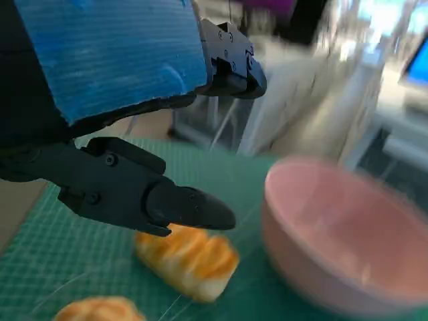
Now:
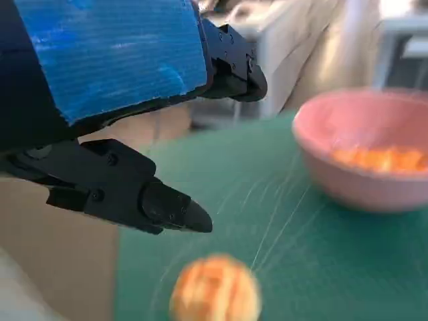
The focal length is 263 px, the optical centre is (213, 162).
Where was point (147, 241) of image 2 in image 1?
[65, 241]
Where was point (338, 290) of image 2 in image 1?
out of view
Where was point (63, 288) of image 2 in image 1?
out of view
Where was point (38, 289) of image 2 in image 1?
out of view
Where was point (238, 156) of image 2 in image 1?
[205, 184]
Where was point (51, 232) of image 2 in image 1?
out of view
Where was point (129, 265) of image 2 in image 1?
[29, 262]
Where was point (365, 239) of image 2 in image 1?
out of view
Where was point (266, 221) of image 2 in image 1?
hidden
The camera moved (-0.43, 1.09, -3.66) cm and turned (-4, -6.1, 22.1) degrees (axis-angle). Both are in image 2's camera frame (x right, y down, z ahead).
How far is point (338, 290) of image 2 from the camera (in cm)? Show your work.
In image 1: out of view, so can't triangulate
Depth by eye ≈ 25.2 cm
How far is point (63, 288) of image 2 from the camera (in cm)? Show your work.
In image 1: out of view, so can't triangulate
Depth by eye ≈ 29.0 cm
